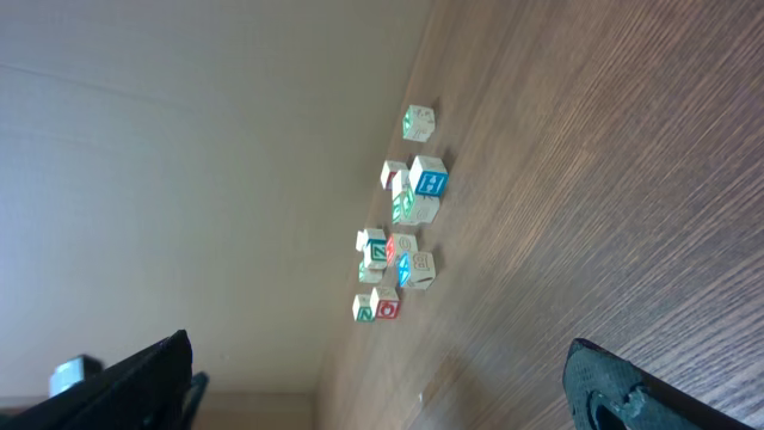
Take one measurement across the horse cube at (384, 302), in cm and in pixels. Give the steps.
Real size ≈ 4.0 cm
Endpoints: (384, 287), (384, 318)
Size in the image = 318 - 287 = 31 px
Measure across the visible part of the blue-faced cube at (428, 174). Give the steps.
Real size ≈ 4.1 cm
Endpoints: (424, 195), (432, 158)
Size in the image = √((432 - 424)² + (195 - 158)²) = 38 px
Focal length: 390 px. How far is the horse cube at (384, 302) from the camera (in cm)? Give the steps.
Depth = focal length × real size / size in the image = 390 × 4.0 / 31 = 50.3 cm
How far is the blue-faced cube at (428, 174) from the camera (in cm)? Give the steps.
Depth = focal length × real size / size in the image = 390 × 4.1 / 38 = 42.1 cm
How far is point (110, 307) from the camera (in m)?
0.769
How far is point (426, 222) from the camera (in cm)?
44.2
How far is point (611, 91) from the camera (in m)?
0.212
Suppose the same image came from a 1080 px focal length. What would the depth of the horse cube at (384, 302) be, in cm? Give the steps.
Depth = focal length × real size / size in the image = 1080 × 4.0 / 31 = 139.4 cm
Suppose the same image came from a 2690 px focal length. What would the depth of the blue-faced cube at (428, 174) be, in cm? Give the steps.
Depth = focal length × real size / size in the image = 2690 × 4.1 / 38 = 290.2 cm
